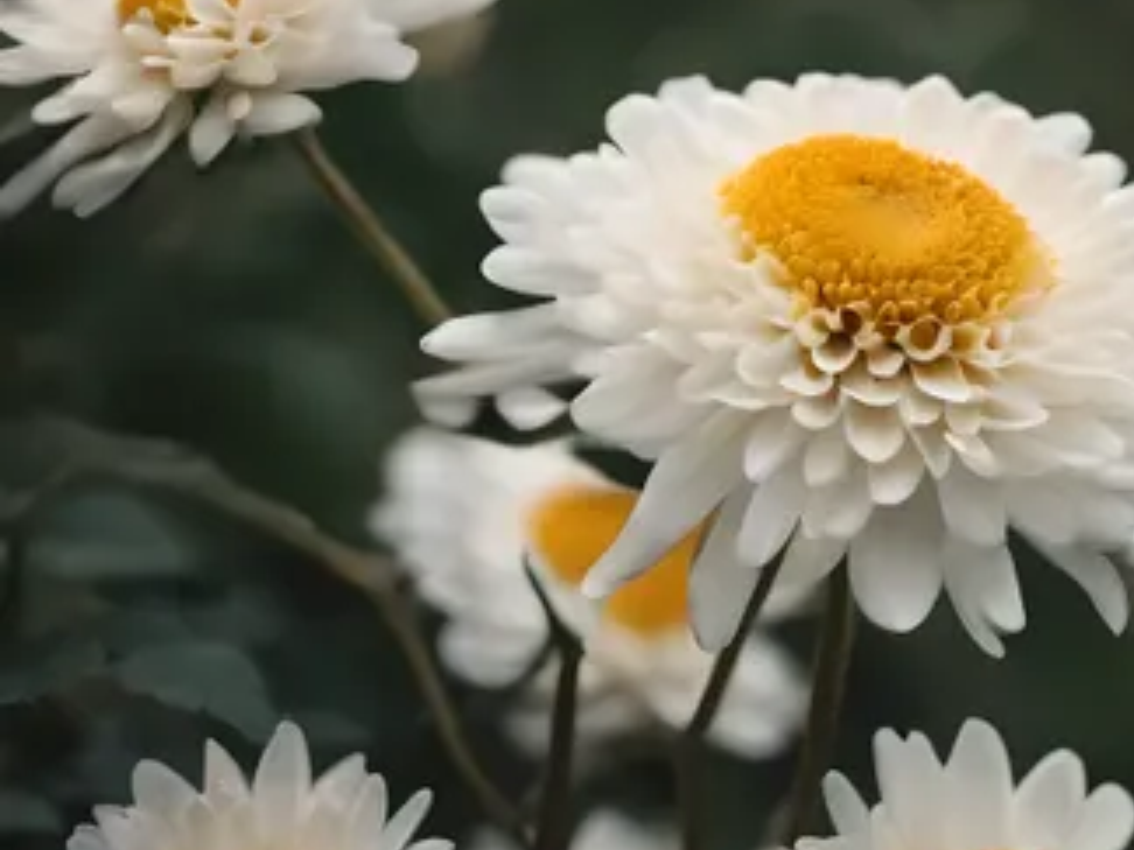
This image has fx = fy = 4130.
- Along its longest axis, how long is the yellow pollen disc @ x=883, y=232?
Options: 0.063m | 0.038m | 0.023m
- 0.023m
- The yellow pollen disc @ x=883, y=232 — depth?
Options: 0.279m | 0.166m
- 0.279m
